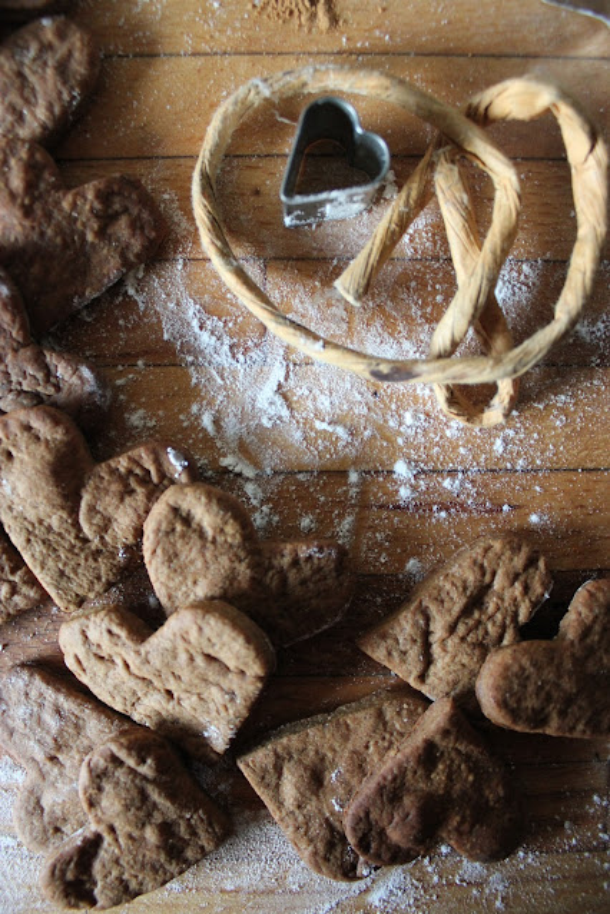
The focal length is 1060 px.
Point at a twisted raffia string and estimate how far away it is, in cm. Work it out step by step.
Location: (467, 272)
Edges: (201, 152), (590, 281)
Size in pixels = sqrt((590 - 201)^2 + (281 - 152)^2) = 410 px
Actual size ≈ 11.3 cm
Distance = focal length * actual size / size in pixels = 1060 * 11.3 / 410 = 29.2 cm
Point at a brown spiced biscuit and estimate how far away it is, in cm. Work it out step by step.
Location: (173, 670)
Edges: (59, 641), (262, 687)
Size in pixels = sqrt((262 - 59)^2 + (687 - 641)^2) = 208 px
Actual size ≈ 5.9 cm
Distance = focal length * actual size / size in pixels = 1060 * 5.9 / 208 = 30.1 cm
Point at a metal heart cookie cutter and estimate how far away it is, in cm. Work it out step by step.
Location: (357, 158)
Edges: (314, 222), (350, 105)
Size in pixels = sqrt((350 - 314)^2 + (222 - 105)^2) = 122 px
Actual size ≈ 3.5 cm
Distance = focal length * actual size / size in pixels = 1060 * 3.5 / 122 = 30.4 cm
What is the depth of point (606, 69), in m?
0.319
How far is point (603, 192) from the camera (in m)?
0.291
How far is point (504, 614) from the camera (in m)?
0.303
